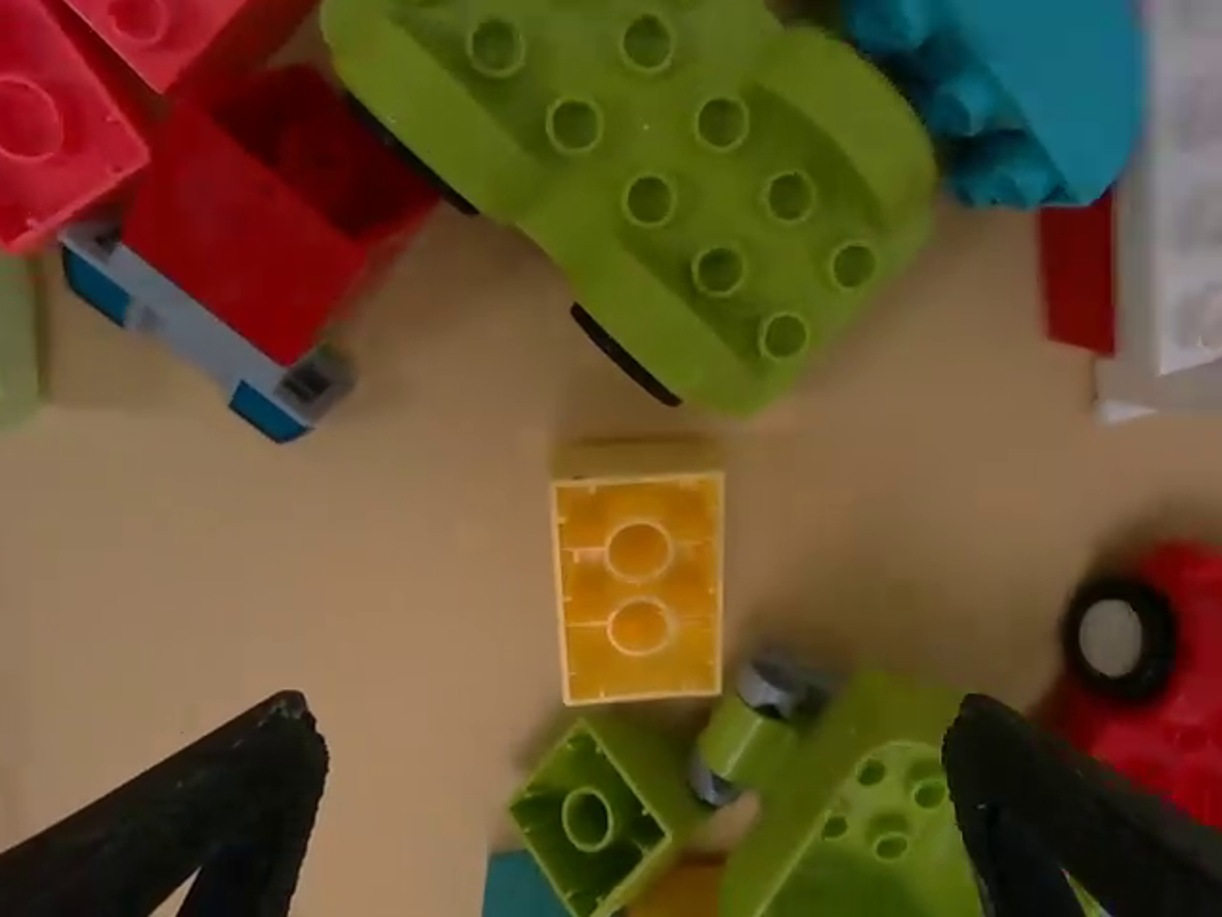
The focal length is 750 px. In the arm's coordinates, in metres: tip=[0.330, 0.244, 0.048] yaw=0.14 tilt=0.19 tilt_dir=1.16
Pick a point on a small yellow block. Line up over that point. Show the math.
Small yellow block: at (642, 593)
Spot straight below the gripper: (603, 565)
Error right in the picture: about 0.008 m
Error up in the picture: about -0.006 m
Picture right, in the arm's axes = (cos(yaw), sin(yaw)) = (cos(0.14), sin(0.14)) = (0.990, 0.140)
Picture up, in the arm's axes = (-sin(yaw), cos(yaw)) = (-0.140, 0.990)
Move = error right * picture right + error up * picture up = 0.008 * (0.990, 0.140) + (-0.006) * (-0.140, 0.990) = (0.009, -0.005) m
Target = tip + move = (0.330, 0.244) + (0.009, -0.005) = (0.339, 0.239) m
Length of the move = sqrt(0.009^2 + (-0.005)^2) = 0.010 m
Lined up already (within 0.02 m)? 0.010 < 0.02, so yes
